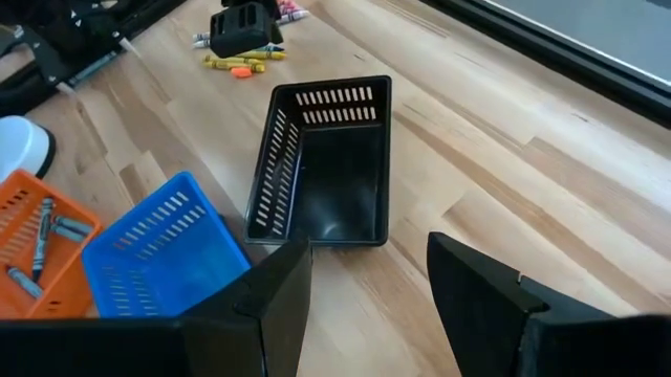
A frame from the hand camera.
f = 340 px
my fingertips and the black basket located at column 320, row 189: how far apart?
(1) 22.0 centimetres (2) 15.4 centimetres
1
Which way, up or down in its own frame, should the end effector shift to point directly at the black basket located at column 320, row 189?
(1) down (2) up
1
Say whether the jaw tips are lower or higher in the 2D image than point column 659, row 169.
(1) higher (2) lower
2
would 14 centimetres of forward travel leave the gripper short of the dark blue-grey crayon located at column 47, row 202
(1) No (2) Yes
2
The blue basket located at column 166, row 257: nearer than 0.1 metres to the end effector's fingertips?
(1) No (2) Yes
1
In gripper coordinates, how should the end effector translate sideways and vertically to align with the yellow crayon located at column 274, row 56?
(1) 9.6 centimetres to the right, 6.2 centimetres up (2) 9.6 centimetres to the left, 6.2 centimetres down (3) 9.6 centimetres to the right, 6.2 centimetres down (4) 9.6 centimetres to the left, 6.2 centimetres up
4
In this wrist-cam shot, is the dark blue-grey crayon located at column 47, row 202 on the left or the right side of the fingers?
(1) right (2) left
2
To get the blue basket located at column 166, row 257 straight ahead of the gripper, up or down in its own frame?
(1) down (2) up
1
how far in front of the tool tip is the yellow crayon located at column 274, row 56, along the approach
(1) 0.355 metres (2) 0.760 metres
1
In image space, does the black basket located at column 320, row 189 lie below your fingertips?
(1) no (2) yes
1
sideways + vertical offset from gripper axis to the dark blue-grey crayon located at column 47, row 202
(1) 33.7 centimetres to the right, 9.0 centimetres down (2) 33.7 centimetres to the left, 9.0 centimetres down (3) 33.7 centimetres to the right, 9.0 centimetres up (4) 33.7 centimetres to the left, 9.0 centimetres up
2
